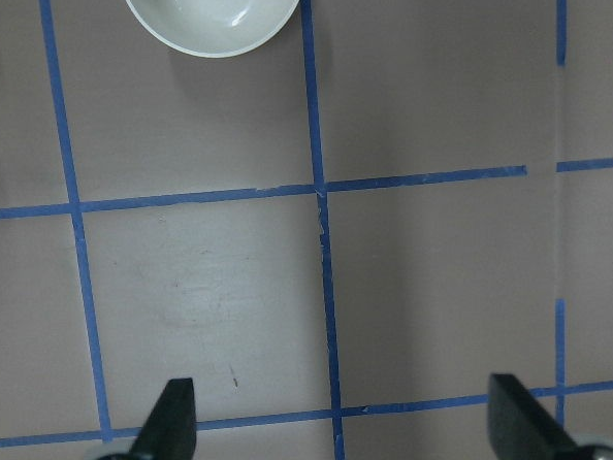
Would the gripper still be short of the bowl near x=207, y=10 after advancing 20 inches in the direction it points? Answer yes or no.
no
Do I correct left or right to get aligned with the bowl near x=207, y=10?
left
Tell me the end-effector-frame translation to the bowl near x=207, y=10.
4.0 inches to the left; 8.4 inches up; 12.2 inches forward
